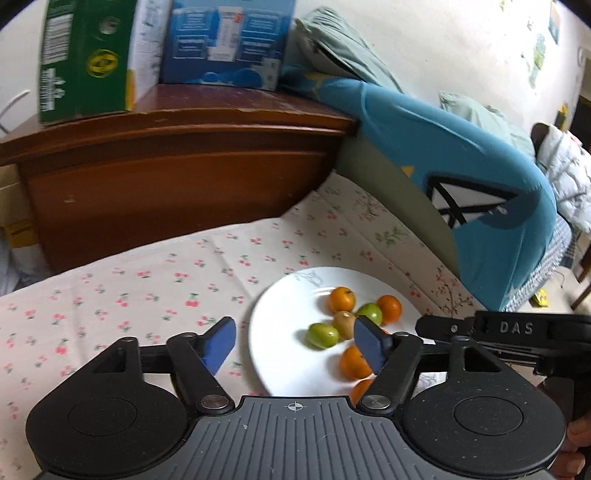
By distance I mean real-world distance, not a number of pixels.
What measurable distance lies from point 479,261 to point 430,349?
22.0cm

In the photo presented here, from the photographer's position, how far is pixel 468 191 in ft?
0.810

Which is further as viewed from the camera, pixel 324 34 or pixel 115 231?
pixel 324 34

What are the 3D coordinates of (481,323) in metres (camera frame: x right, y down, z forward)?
(0.111, 0.041, 0.135)

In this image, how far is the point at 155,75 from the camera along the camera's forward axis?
387 millimetres

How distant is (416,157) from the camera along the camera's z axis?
0.296 meters

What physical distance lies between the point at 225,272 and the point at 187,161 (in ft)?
0.475

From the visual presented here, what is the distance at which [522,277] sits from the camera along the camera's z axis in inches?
8.63

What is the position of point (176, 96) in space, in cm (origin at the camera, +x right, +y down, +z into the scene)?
(-16.5, -21.9, 31.0)

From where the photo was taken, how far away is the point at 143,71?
26.1 centimetres

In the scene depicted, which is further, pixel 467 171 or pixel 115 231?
pixel 115 231

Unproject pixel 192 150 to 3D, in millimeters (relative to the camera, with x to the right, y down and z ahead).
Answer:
(-125, -127, 300)

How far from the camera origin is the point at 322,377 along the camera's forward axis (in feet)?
0.777

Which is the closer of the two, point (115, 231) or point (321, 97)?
point (115, 231)

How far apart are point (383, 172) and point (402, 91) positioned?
8.78 inches

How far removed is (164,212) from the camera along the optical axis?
0.338 meters

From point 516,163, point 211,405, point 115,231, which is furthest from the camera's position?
point 115,231

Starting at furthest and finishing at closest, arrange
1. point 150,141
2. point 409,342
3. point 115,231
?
point 115,231 → point 150,141 → point 409,342

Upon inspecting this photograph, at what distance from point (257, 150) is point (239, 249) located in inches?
5.23

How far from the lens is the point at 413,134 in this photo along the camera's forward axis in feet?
0.962

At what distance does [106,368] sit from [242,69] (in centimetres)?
53.3

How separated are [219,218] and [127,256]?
145 mm

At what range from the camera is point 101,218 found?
29.2 cm
